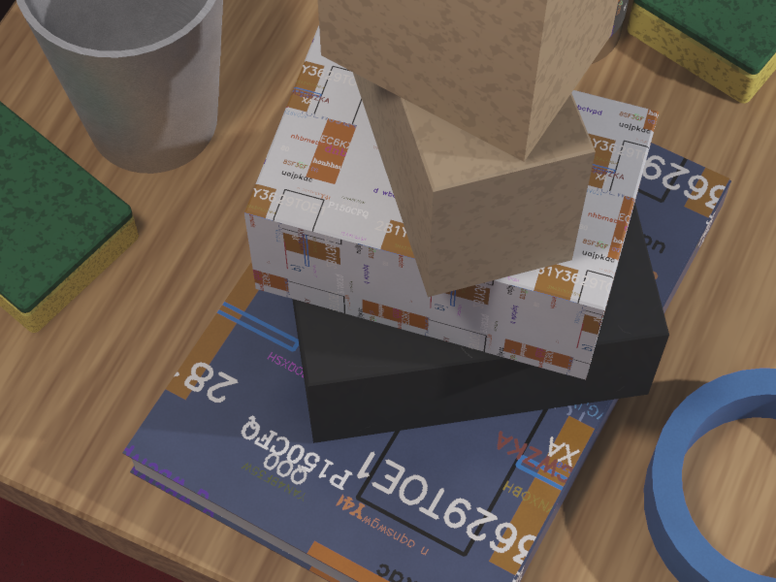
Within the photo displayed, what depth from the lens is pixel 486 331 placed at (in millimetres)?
587

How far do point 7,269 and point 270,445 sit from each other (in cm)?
13.5

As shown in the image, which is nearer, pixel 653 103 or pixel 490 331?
pixel 490 331

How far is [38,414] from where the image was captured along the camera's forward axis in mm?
678

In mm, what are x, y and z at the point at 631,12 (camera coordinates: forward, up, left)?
(749, 127, -111)

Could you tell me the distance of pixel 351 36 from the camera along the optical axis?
486mm

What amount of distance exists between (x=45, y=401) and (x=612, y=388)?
0.763 feet

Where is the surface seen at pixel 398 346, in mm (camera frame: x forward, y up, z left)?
(604, -20, -4)

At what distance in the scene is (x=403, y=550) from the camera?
628 mm

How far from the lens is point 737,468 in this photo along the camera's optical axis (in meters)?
0.667

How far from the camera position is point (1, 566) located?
4.279ft

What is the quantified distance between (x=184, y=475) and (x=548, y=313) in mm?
169

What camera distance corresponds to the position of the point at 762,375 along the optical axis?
0.660 metres

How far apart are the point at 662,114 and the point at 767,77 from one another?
0.170 ft

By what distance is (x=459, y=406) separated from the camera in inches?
25.10

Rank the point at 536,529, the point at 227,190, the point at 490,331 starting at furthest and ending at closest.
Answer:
the point at 227,190 → the point at 536,529 → the point at 490,331

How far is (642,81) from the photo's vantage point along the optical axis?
2.468 feet

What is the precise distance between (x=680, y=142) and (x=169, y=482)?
0.897 ft

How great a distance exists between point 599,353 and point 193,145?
215 mm

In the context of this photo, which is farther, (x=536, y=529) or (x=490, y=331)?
(x=536, y=529)

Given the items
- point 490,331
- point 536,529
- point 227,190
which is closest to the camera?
point 490,331

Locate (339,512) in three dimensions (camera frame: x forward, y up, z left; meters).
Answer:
(0.635, -0.086, 0.019)
